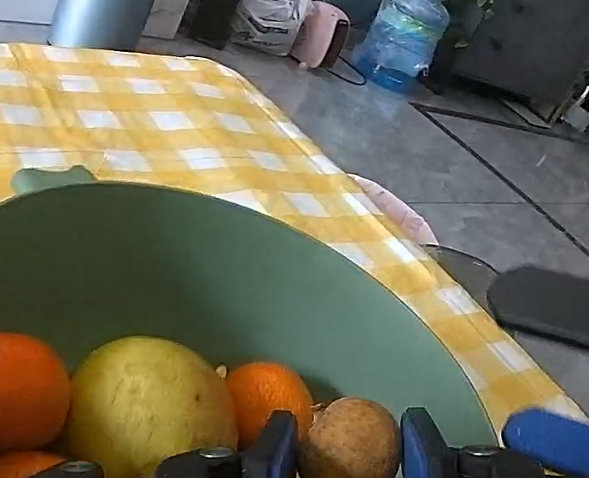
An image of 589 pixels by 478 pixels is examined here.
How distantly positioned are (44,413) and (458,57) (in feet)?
8.864

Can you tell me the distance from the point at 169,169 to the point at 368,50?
2.110m

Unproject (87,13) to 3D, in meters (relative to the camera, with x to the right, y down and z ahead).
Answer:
(-0.511, -0.549, 1.431)

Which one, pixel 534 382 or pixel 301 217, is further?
pixel 301 217

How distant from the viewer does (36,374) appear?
0.178m

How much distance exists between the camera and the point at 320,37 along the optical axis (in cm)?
210.3

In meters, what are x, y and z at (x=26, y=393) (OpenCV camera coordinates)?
(-0.080, 0.044, 0.173)

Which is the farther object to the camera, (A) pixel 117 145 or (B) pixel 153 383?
(A) pixel 117 145

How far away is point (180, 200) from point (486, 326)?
260mm

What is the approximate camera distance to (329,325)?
0.863 feet

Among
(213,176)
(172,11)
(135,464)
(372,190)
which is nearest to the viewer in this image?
(135,464)

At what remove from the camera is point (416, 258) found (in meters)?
0.463

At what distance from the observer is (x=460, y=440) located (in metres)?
0.213

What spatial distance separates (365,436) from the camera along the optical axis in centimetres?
12.5

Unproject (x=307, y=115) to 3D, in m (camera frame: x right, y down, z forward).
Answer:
(0.036, -0.360, 1.845)

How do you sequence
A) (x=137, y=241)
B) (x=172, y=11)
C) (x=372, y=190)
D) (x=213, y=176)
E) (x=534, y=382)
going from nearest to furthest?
(x=137, y=241)
(x=534, y=382)
(x=213, y=176)
(x=372, y=190)
(x=172, y=11)

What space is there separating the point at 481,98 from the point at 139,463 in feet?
10.289

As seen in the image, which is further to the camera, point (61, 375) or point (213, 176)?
point (213, 176)

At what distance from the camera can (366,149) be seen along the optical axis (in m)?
1.805

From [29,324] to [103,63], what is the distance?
363 mm

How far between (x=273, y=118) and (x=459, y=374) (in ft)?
1.292

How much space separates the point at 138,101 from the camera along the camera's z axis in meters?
0.485

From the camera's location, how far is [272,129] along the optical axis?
0.548 meters
